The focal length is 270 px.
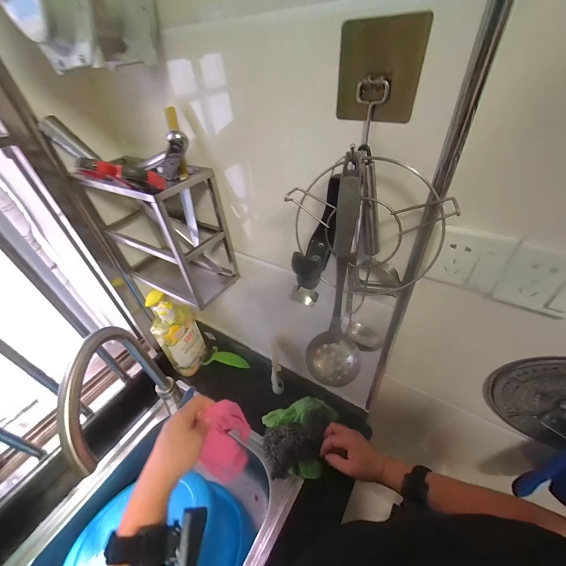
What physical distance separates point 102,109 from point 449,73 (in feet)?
1.698

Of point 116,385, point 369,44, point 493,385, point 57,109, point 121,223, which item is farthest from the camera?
point 116,385

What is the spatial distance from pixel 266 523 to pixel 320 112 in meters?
0.696

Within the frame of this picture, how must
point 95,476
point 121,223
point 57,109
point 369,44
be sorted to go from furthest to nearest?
point 95,476 > point 121,223 > point 57,109 > point 369,44

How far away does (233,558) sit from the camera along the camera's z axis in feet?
1.715

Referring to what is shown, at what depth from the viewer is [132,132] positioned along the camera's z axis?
1.588 feet

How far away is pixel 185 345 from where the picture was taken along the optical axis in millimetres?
670

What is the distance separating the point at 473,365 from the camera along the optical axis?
49.0cm

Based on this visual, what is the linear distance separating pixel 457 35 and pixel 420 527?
2.101 feet

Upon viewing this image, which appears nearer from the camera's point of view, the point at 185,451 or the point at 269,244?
the point at 185,451

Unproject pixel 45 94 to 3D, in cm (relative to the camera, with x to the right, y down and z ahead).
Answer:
(-34.7, -27.5, 39.0)

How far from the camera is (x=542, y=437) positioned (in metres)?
0.473

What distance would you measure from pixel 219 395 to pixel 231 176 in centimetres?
56.5

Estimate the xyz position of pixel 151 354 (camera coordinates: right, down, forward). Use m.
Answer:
(-0.355, 0.193, 0.724)

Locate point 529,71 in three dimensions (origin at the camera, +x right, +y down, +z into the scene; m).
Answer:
(0.234, -0.201, 0.254)

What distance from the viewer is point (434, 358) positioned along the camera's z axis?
0.533 m

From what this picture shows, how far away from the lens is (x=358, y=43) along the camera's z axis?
216 mm

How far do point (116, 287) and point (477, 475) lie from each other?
3.079 feet

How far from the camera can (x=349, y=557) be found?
1.494ft

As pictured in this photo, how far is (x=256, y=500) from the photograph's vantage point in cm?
66.7

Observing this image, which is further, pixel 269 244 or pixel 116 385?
pixel 116 385

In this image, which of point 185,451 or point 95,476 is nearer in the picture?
point 185,451

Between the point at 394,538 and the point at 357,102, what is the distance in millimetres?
639
